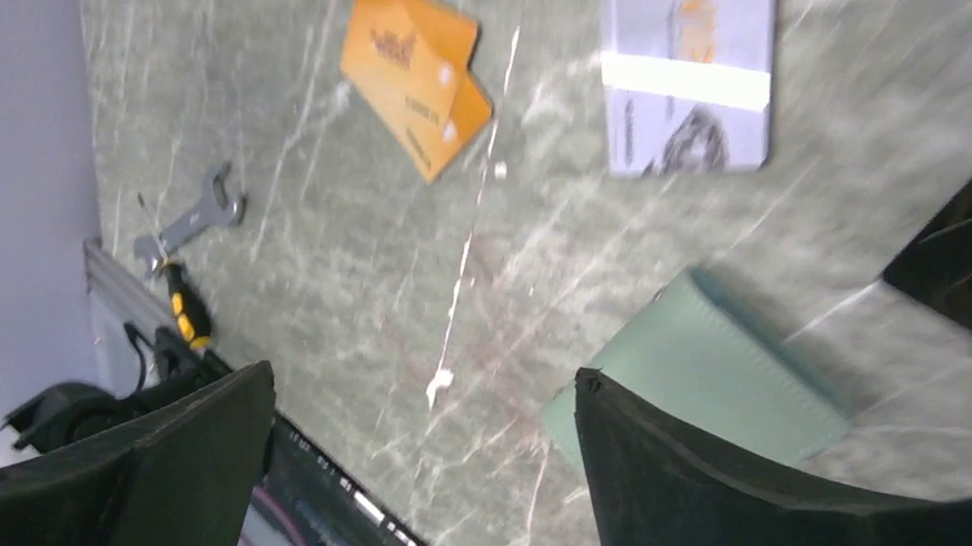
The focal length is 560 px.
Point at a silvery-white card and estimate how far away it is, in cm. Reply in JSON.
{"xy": [688, 48], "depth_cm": 20.2}
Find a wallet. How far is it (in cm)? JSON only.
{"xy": [696, 354], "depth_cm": 21.3}
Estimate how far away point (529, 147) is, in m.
0.259
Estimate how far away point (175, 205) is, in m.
0.506
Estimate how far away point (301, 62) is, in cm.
34.7
